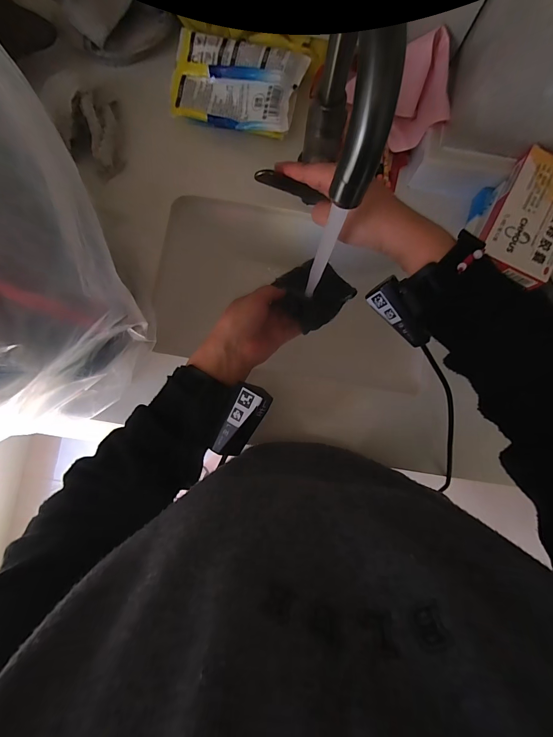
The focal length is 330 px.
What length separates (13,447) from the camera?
111.0 centimetres

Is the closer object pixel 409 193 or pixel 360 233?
pixel 360 233

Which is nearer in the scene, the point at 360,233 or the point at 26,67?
the point at 360,233

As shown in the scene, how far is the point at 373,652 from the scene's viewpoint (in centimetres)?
15.1

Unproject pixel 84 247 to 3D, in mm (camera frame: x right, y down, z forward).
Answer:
(-129, -81, 224)

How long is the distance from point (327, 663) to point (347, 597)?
3.6 centimetres

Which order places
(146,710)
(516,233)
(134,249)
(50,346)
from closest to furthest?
(146,710), (50,346), (516,233), (134,249)

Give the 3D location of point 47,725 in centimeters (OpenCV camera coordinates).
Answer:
(-8.4, 13.1, 12.3)

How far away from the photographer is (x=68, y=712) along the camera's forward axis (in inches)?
4.95

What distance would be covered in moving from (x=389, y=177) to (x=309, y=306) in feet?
0.663

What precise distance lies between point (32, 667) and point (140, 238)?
0.390m

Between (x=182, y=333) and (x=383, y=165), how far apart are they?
33.0cm

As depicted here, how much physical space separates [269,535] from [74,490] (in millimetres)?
187

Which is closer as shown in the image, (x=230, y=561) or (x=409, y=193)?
(x=230, y=561)

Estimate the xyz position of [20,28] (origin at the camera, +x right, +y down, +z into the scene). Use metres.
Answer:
(-0.273, -0.361, 0.355)

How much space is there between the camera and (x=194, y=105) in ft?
1.312

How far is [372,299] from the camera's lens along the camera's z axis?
1.053 ft

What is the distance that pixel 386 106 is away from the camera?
0.551 feet

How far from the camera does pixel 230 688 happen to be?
127 millimetres

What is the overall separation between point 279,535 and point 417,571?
0.076 metres

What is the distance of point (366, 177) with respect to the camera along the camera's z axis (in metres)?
0.197

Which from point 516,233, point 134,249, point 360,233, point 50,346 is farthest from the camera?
point 134,249

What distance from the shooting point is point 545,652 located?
0.471 ft
